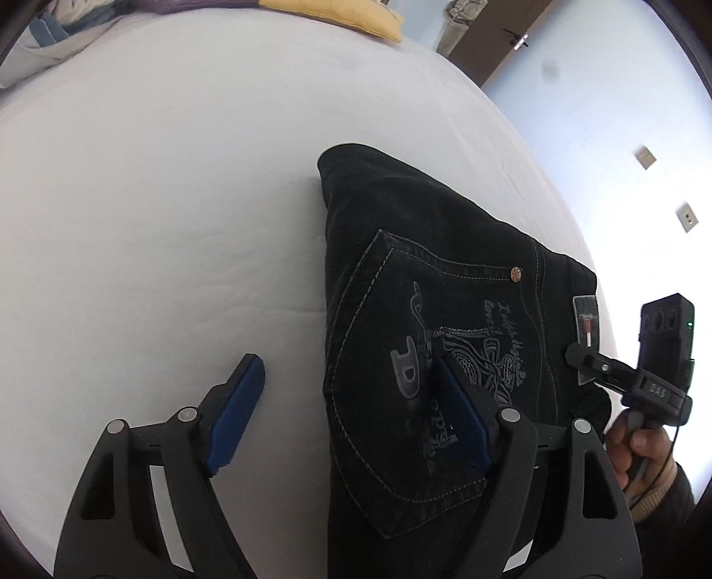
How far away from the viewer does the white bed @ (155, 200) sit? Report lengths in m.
approximately 0.123 m
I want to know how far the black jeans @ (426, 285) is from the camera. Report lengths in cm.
approximately 12.5 cm
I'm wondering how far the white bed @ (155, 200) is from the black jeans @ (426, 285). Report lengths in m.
approximately 0.154 m
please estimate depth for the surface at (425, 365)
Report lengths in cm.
approximately 10.5 cm
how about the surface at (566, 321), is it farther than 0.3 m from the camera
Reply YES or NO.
NO
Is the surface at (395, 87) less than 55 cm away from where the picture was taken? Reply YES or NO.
YES
